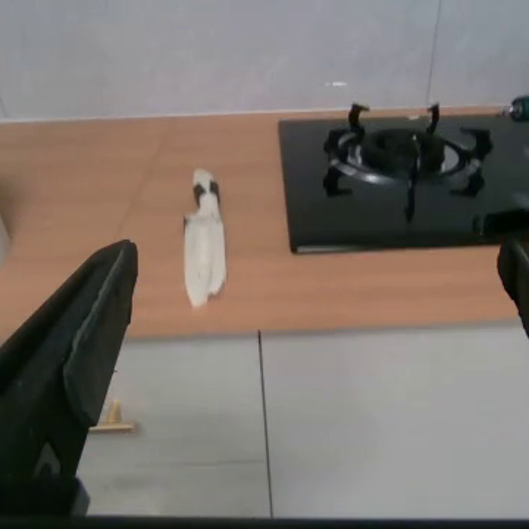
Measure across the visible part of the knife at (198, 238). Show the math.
Real size ≈ 4.2 cm
Opposite edges: (184, 238), (224, 238)
Size in the image = 224 - 184 = 40 px
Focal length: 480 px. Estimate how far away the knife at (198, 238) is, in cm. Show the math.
Depth = focal length * real size / size in the image = 480 * 4.2 / 40 = 50.4 cm
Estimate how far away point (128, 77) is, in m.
0.891
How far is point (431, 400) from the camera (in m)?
0.579
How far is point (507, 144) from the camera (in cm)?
71.7
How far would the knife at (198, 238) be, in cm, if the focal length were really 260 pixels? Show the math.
Depth = focal length * real size / size in the image = 260 * 4.2 / 40 = 27.3 cm
